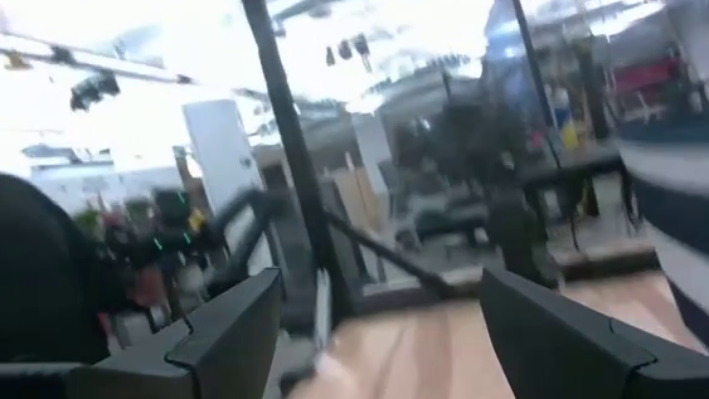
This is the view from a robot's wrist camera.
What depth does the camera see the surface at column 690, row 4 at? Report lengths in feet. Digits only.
10.8
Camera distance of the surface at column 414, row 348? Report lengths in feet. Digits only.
2.1
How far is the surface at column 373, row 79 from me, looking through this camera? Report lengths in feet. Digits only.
13.3
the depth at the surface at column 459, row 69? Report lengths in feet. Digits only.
12.8
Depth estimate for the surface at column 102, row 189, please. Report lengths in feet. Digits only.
12.6
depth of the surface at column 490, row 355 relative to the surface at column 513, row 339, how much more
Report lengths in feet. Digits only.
1.6
